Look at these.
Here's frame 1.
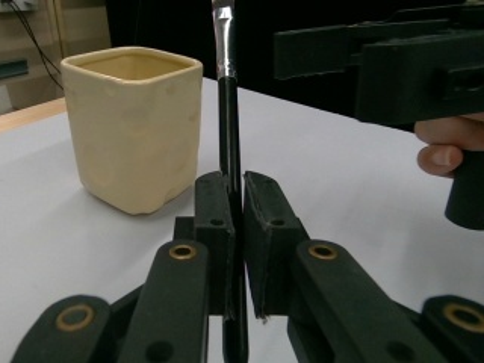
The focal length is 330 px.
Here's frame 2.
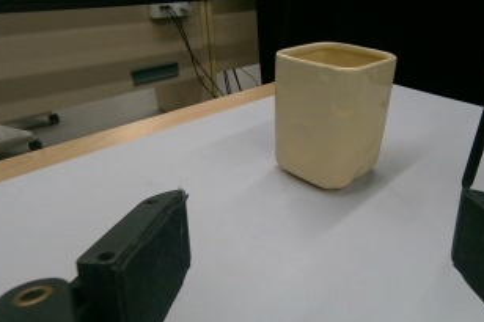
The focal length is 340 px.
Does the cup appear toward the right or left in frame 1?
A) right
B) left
B
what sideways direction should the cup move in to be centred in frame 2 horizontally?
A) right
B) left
B
